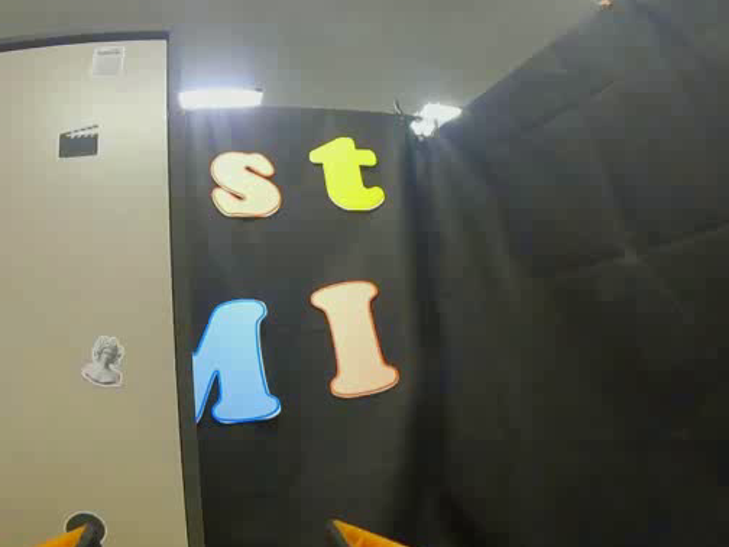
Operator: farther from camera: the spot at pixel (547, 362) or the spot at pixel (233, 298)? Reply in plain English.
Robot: Between the spot at pixel (547, 362) and the spot at pixel (233, 298), the object deeper in the scene is the spot at pixel (233, 298).
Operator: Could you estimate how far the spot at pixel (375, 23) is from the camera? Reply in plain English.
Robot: The range from the camera to the spot at pixel (375, 23) is 2.193 meters.
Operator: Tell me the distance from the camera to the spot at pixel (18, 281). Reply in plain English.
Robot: The spot at pixel (18, 281) sits 0.351 meters from the camera.
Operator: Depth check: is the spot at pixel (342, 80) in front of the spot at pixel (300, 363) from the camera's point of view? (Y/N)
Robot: N
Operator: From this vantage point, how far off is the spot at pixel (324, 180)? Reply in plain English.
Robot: Relative to the camera, the spot at pixel (324, 180) sits at a depth of 1.283 meters.
